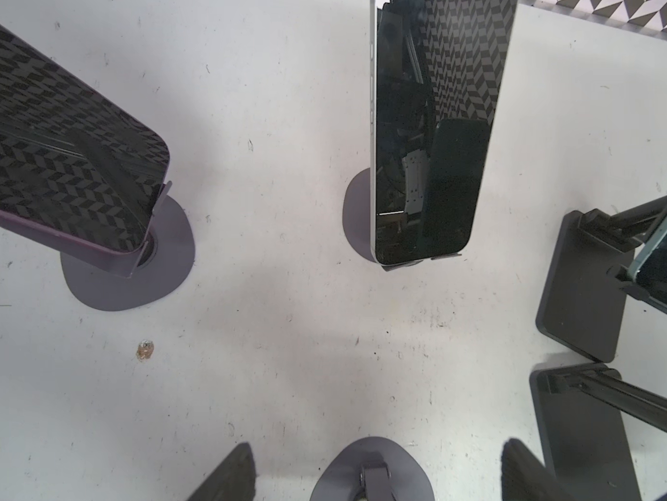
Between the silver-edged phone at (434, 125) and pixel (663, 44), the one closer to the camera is the silver-edged phone at (434, 125).
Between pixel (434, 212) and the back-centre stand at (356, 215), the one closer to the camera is pixel (434, 212).
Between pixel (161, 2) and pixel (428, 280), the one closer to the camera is pixel (428, 280).
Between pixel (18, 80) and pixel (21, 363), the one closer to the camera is pixel (18, 80).
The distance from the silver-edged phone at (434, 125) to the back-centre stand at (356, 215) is 107mm.
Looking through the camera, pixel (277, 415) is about 223mm away.
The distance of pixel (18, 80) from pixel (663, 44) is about 615mm.
